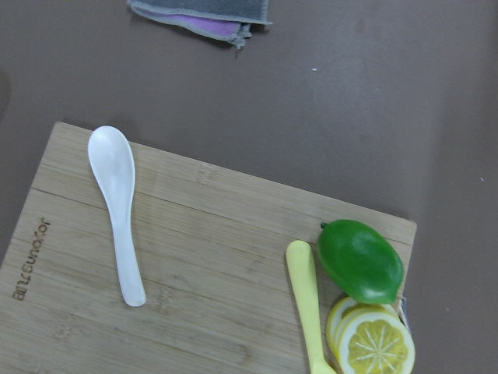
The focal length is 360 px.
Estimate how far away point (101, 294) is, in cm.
29.7
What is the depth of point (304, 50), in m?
0.35
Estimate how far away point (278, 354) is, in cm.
28.8
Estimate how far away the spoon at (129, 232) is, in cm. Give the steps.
Real span: about 14.4 cm
Edges: (103, 126), (145, 297)
Span in the image = sqrt((145 - 103)^2 + (297 - 126)^2) = 176 px
Distance from the camera = focal length * real span / span in the image = 360 * 14.4 / 176 = 29.5 cm
